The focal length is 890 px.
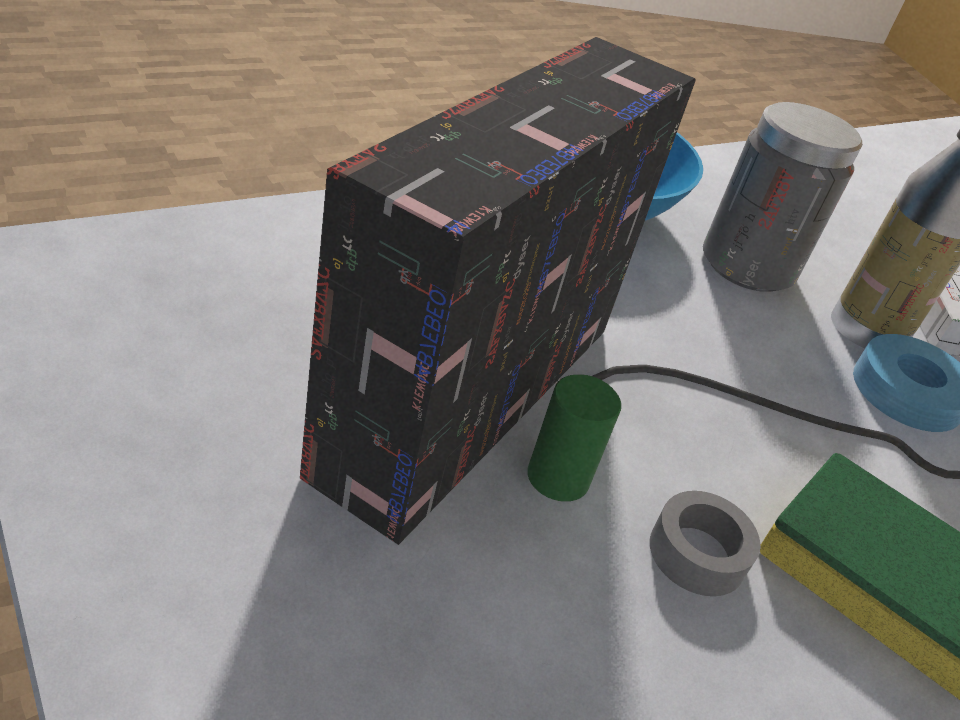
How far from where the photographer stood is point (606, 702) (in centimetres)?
36.9

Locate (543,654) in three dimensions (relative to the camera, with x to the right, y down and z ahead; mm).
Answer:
(27, 126, 380)

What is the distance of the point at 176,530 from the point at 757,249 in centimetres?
41.6

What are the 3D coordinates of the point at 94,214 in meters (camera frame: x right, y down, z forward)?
(-0.892, -0.337, 2.059)

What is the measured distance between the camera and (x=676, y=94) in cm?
43.5

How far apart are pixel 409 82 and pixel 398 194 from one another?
2749 millimetres

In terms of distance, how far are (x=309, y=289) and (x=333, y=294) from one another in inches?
7.67

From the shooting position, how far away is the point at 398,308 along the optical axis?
33.3 centimetres

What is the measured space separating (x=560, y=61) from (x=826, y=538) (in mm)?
263

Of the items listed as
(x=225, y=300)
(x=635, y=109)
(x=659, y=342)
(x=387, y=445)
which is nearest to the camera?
(x=387, y=445)

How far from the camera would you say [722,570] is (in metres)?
0.409

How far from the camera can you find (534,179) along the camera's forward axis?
0.340 metres

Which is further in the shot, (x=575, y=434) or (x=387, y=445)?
(x=575, y=434)

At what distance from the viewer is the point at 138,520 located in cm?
39.2

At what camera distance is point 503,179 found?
1.099ft

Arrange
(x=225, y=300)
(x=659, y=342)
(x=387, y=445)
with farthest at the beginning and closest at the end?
1. (x=659, y=342)
2. (x=225, y=300)
3. (x=387, y=445)

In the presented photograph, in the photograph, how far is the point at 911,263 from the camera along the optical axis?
0.560m

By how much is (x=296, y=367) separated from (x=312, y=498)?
92 mm

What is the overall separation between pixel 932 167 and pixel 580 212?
27.8 cm

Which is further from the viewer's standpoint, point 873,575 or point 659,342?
point 659,342

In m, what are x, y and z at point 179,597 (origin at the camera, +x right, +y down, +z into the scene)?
(-0.124, 0.098, 0.368)

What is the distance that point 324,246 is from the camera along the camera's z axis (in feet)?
1.110
